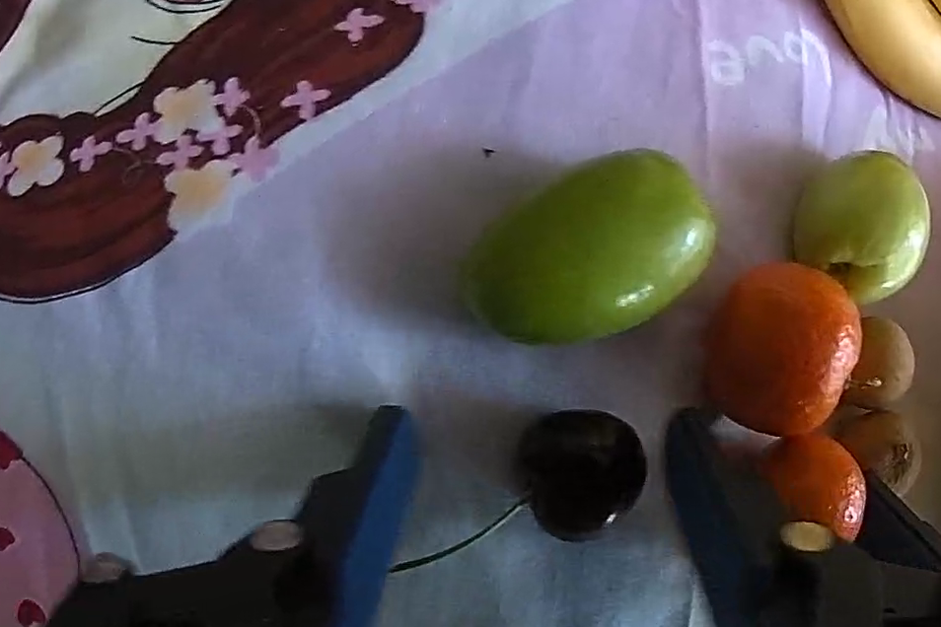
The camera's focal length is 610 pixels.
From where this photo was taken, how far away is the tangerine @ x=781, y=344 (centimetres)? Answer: 11.7 centimetres
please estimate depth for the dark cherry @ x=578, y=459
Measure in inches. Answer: 4.4 inches
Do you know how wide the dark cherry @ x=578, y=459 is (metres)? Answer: 0.025 metres
